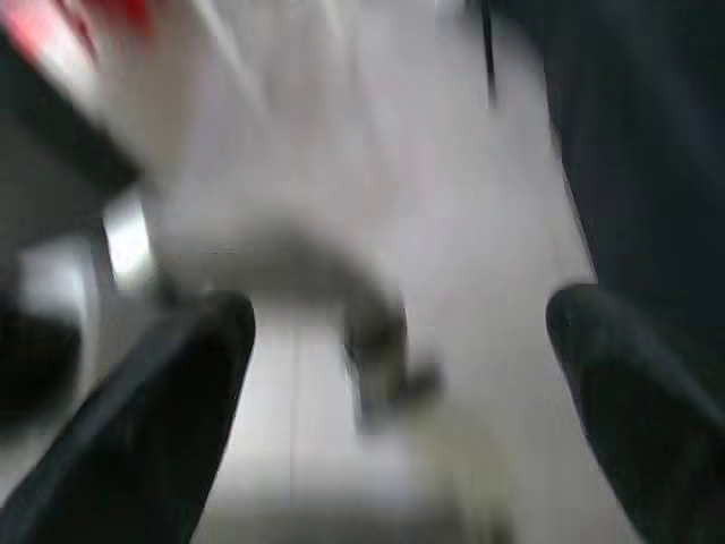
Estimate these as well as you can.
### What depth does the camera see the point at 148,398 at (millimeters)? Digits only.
63

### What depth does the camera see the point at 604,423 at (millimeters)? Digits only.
79

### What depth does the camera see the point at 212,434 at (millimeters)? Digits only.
80

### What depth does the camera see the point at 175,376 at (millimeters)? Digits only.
68

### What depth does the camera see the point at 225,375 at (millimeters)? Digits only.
83

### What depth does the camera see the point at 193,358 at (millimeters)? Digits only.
73

